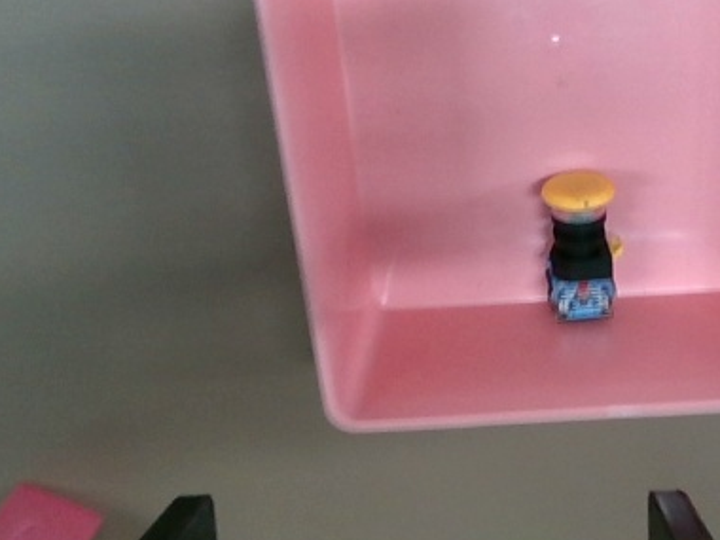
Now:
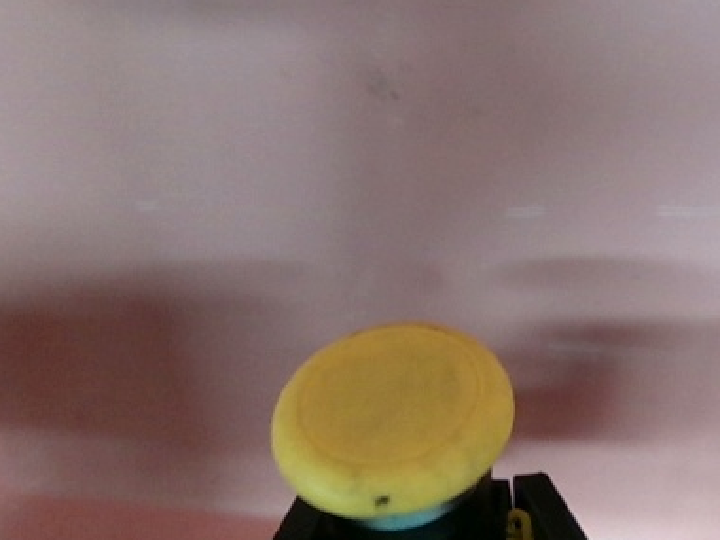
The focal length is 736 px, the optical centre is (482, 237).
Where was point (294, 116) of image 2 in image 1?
[517, 90]
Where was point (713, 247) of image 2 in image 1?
[685, 126]
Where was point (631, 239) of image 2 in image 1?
[653, 127]
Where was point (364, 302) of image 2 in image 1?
[542, 172]
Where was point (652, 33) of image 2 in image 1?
[652, 43]
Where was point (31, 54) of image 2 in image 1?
[413, 76]
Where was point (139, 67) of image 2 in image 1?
[456, 77]
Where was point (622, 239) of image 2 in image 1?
[649, 127]
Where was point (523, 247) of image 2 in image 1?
[609, 136]
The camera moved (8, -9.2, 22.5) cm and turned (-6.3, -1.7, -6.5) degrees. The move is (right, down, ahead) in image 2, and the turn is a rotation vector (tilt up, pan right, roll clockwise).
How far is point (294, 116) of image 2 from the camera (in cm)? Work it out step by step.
In image 1: (517, 90)
Lens distortion: small
Without the rotation = (517, 90) rotated by (6.3, 1.7, 6.5) degrees = (562, 10)
Shift in x = 562 − 294 = 268 px
Pixels from centre = 562 − 482 = 80 px
Depth = (focal length × move right − pixels from centre × move ahead) / shift = (736 × 8 − 80 × 22.5) / 268 = (5888 − 1800) / 268 = 4088 / 268 = 15.3 cm
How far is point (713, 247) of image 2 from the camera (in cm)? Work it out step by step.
In image 1: (685, 126)
Lens distortion: small
Without the rotation = (685, 126) rotated by (6.3, 1.7, 6.5) degrees = (730, 66)
Shift in y = 66 − 247 = -181 px
Pixels from centre = 66 − 237 = -171 px
Depth = (focal length × move down − pixels from centre × move ahead) / shift = (736 × (-9.2) − (-171) × 22.5) / (-181) = (-6771.2 − (-3847.5)) / (-181) = -2923.7 / (-181) = 16.2 cm
